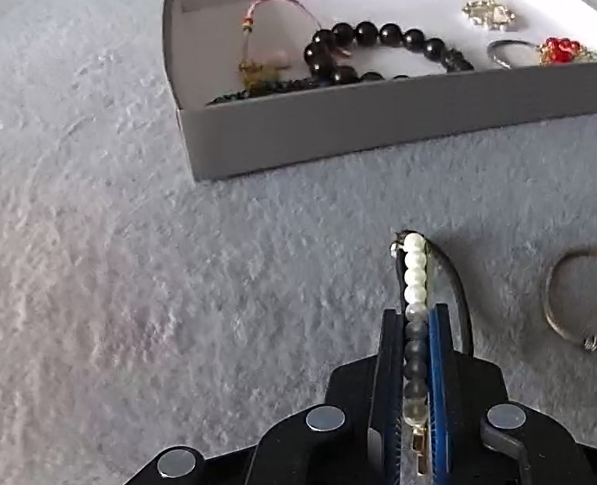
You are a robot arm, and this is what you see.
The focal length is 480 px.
Find the distance between pixel (470, 444) and the camera. I need it in metres. -> Pixel (470, 444) sits 0.073 meters from the camera.
quick check: pixel (157, 30) or pixel (497, 74) closer to cam? -> Between pixel (497, 74) and pixel (157, 30), the nearer to the camera turns out to be pixel (497, 74).
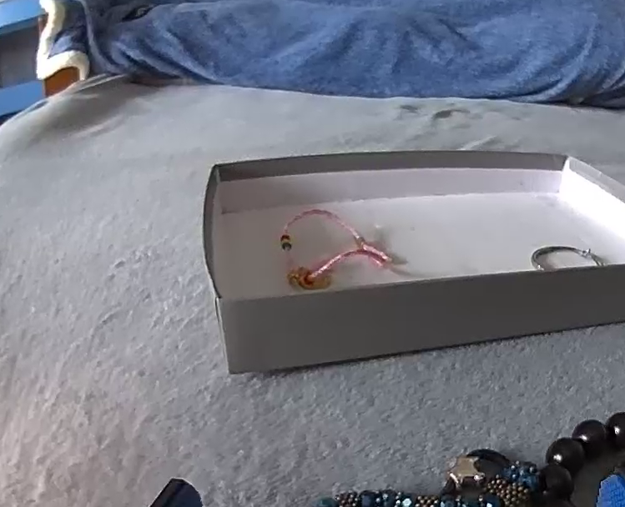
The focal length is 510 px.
Find the distance between pixel (104, 353) and the camera. I need it in metres. -> Pixel (104, 353) sits 0.227 meters from the camera.
quick check: pixel (128, 289) or pixel (57, 46) closer to cam? -> Between pixel (57, 46) and pixel (128, 289), the nearer to the camera turns out to be pixel (128, 289).
